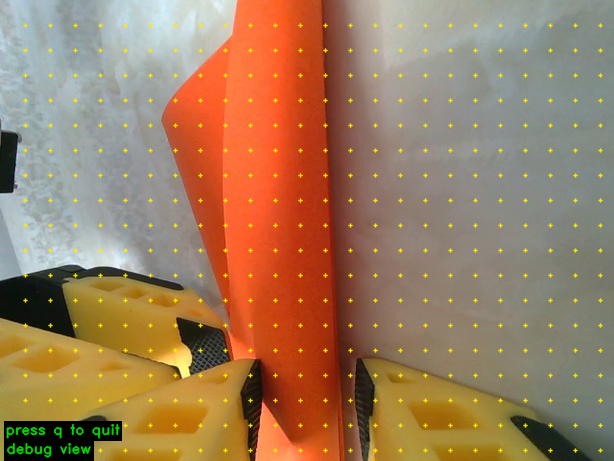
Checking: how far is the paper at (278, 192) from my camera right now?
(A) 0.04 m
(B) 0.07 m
B
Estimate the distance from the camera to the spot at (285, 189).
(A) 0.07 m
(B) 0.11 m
A
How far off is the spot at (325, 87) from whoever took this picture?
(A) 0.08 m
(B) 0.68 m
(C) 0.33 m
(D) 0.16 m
A
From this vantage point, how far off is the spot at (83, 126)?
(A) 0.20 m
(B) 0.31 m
A
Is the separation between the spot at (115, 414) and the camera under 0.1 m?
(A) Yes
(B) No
A
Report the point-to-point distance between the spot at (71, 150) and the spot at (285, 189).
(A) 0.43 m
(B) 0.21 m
B
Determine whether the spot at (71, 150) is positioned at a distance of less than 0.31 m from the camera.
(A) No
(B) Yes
B
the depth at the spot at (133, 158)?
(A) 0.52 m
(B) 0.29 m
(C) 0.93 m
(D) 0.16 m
D
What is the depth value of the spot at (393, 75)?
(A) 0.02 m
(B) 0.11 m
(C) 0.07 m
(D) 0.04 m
C
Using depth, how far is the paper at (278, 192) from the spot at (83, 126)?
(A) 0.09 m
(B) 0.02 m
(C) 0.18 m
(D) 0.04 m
C
